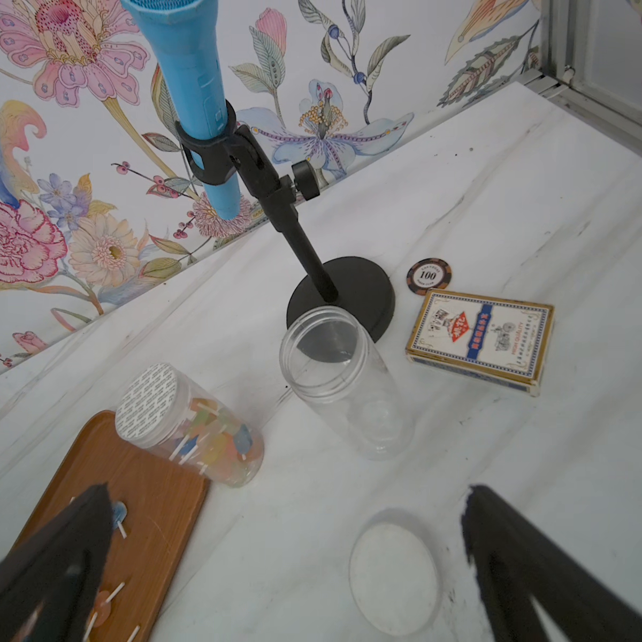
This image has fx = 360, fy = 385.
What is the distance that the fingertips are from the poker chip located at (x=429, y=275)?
28.5 cm
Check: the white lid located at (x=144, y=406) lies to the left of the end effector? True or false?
true
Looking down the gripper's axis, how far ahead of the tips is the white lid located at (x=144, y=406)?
12.8 cm
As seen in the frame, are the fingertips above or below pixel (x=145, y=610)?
above
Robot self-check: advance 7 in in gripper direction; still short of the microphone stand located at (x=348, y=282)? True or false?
true
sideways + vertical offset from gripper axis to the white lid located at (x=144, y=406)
left: 9.9 cm, down: 7.8 cm
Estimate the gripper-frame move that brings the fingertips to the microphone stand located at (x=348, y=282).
right: 5.7 cm, down: 5.0 cm, forward: 26.9 cm
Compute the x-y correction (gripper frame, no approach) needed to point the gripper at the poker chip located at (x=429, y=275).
right: 13.0 cm, down: 3.6 cm
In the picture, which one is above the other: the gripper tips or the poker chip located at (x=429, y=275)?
the poker chip located at (x=429, y=275)
